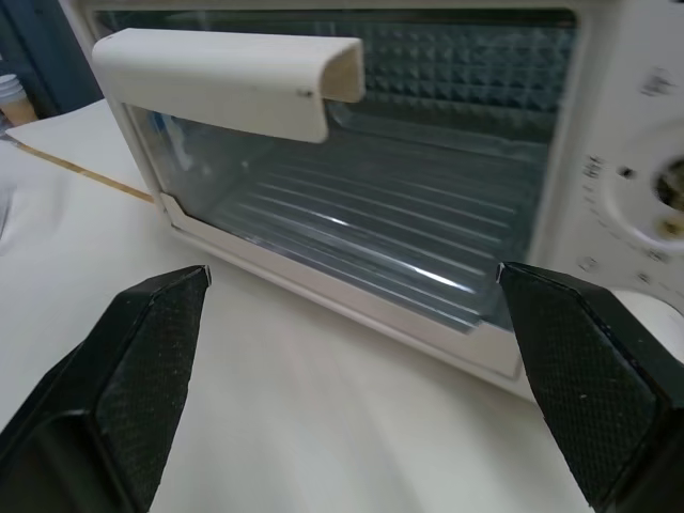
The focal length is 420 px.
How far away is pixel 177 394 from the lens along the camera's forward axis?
0.080 meters

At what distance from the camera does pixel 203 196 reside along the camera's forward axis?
0.313 meters

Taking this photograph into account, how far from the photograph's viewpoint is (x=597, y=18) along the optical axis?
9.9 centimetres

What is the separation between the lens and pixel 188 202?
30.6 centimetres

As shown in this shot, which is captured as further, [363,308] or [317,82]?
[363,308]

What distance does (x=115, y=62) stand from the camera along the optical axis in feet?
0.621

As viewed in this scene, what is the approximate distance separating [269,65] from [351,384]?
17.0 cm

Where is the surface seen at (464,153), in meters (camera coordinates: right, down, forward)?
(0.099, -0.079, 0.326)

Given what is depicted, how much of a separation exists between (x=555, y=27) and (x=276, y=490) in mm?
211

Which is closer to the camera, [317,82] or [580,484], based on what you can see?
[580,484]

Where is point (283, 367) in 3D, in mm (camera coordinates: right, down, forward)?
(-31, 67, 253)

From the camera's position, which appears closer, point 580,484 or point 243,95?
point 580,484

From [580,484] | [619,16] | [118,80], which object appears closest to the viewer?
[580,484]

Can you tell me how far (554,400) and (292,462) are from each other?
0.163m

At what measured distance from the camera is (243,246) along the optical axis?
0.276 meters

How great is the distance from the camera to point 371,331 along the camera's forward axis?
26.1 cm

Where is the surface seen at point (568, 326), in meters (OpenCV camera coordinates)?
(0.041, 0.013, 0.074)

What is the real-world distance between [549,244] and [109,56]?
20.1cm

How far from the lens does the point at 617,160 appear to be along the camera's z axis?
112 mm

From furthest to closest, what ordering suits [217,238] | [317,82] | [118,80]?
1. [217,238]
2. [118,80]
3. [317,82]

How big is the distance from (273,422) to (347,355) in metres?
0.057

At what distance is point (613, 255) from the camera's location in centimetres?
12.6

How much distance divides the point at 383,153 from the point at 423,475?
0.251 meters
